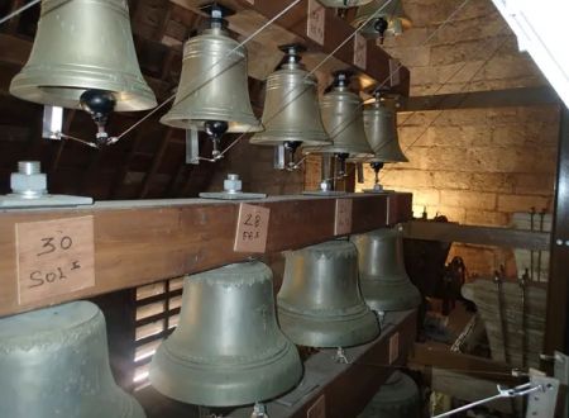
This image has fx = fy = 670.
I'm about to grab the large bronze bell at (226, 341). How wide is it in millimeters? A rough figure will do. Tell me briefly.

Best guess: 278 mm.

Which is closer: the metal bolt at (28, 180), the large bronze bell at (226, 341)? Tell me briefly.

The metal bolt is nearer.

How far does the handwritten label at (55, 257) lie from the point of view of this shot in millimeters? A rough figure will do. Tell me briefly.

The camera is 913 mm from the handwritten label at (55, 257).

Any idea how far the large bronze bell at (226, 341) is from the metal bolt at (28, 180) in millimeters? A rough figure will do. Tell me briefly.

The distance is about 457 mm.

